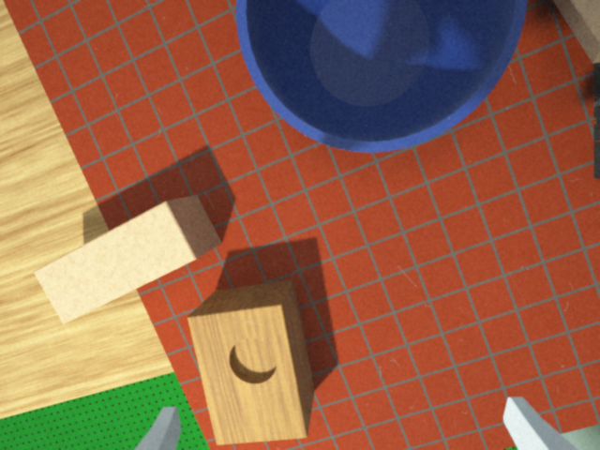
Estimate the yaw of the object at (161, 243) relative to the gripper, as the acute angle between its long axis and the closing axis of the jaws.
25 degrees.

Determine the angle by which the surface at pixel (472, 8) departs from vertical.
27 degrees.

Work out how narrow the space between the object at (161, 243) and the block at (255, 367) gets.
1.1 inches.

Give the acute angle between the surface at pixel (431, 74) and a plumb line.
47 degrees.

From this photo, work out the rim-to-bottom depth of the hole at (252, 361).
0.3 inches.

